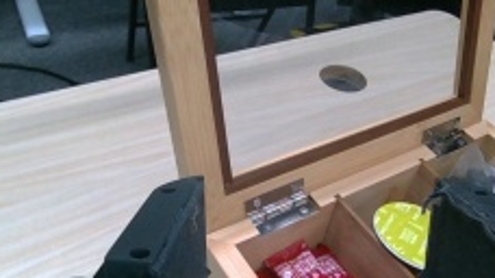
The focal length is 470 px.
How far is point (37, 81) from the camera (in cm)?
140.4
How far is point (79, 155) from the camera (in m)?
0.362
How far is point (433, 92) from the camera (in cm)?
30.9
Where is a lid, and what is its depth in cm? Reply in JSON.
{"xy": [305, 109], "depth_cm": 25.4}
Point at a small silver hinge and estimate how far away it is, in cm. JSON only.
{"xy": [285, 205], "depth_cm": 25.4}
